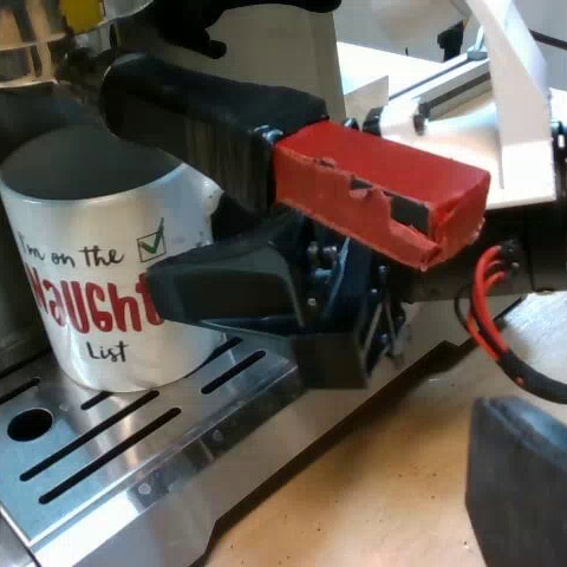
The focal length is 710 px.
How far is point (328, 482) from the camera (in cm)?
32.9
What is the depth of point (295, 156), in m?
0.165
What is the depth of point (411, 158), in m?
0.156
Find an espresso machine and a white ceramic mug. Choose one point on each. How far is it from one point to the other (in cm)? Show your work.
Espresso machine: pixel (109, 477), depth: about 27.6 cm
White ceramic mug: pixel (100, 206), depth: about 26.0 cm
Gap across the image: about 10.2 cm
Depth gap = 27.6 - 26.0 = 1.6 cm
Total distance = sqrt(gap across the image^2 + depth gap^2) = sqrt(10.2^2 + 1.6^2) = 10.3 cm
